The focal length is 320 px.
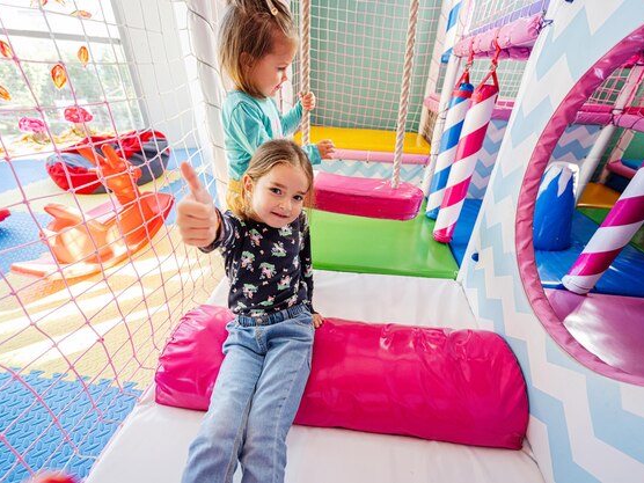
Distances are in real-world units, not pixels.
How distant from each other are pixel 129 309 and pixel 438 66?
2.45 meters

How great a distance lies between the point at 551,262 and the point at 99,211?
2314mm

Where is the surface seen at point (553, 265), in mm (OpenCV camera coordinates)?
(1047, 110, 1379)

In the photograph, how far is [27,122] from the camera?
163 cm

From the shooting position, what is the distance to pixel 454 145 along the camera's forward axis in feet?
5.11

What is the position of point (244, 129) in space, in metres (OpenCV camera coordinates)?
(-0.22, -0.32, 0.93)

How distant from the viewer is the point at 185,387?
0.80m

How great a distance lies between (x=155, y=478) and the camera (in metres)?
0.69

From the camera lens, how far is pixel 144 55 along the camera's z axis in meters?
3.17

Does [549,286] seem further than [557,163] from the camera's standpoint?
No

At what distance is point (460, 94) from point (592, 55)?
788mm

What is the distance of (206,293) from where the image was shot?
54.9 inches

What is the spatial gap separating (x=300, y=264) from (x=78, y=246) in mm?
1199

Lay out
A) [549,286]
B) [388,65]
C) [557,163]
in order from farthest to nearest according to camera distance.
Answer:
[388,65] → [557,163] → [549,286]

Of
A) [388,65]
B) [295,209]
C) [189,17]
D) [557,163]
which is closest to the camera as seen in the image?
[295,209]

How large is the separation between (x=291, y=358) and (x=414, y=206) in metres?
0.66

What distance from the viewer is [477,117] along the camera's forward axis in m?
1.29

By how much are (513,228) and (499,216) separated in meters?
0.10

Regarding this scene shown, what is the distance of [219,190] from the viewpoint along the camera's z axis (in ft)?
4.46

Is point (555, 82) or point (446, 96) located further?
point (446, 96)

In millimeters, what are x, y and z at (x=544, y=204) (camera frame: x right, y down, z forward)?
(1082, -179, 1479)

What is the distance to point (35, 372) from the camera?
1.04 metres

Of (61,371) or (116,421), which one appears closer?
(116,421)
